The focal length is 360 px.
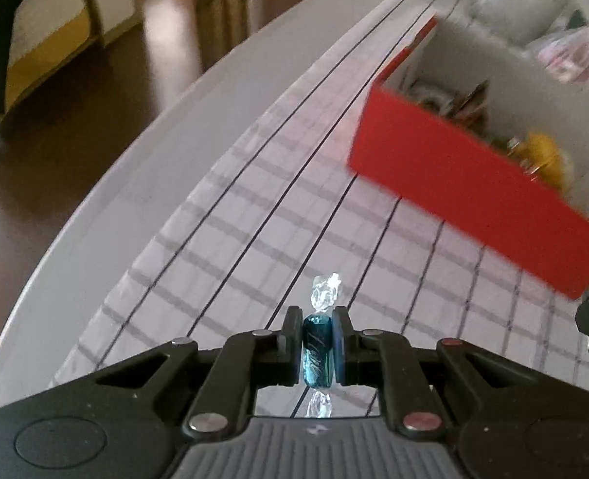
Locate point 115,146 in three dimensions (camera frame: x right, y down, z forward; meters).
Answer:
(-0.748, -0.377, 1.347)

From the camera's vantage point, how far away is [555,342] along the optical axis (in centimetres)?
26.7

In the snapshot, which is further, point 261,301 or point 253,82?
point 253,82

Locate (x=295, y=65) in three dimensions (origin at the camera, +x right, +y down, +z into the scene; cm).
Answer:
(-0.1, -22.4, 43.6)

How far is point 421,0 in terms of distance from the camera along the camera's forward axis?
61.6 cm

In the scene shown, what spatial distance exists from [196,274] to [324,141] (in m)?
0.188

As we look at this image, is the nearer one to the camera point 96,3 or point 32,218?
point 32,218

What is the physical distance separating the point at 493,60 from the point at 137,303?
45.4cm

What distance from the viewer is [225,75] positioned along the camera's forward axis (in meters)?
0.416

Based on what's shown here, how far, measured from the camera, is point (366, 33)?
497 millimetres

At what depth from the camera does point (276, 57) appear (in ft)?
1.461

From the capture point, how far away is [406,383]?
0.233 feet

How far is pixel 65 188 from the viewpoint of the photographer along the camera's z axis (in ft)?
4.015

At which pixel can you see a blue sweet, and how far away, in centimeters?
(318, 353), 12.6 centimeters

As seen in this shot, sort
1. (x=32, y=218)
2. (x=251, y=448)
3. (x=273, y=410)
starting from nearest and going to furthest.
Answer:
(x=251, y=448) < (x=273, y=410) < (x=32, y=218)

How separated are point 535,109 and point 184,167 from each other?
0.415 meters

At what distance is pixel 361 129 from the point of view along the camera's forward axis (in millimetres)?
296

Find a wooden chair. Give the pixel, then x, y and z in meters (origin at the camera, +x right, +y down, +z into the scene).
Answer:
(227, 5), at (-0.155, -0.513, 0.678)

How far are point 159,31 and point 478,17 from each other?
75.54 inches
